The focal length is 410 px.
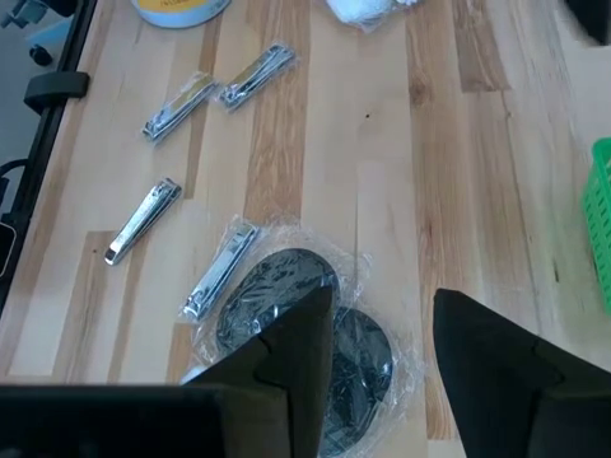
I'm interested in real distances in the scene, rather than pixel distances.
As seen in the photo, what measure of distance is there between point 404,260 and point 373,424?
0.11m

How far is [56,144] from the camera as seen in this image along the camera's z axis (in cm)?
39.6

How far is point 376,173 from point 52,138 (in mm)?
298

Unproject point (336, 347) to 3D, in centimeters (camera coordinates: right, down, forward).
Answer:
(2.1, 7.7, 26.8)

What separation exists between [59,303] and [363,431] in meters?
0.25

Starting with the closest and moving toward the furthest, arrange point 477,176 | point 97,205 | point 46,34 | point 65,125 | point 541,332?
point 541,332, point 477,176, point 97,205, point 65,125, point 46,34

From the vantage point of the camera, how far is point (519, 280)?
27.2cm

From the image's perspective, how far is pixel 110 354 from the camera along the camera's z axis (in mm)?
310

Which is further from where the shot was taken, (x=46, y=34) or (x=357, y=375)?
(x=46, y=34)

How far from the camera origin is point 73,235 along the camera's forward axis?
35.5 centimetres

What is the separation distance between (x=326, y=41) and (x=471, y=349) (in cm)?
36.5

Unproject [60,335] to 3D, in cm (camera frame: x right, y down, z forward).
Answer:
(-18.1, 7.9, 32.3)

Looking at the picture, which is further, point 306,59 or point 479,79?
point 306,59

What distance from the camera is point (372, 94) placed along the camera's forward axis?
352 mm

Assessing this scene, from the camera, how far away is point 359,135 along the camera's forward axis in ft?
1.11

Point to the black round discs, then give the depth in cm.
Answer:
[274,288], 29.3 cm

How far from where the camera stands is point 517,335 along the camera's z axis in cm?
7.2

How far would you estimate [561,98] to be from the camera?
0.32 meters
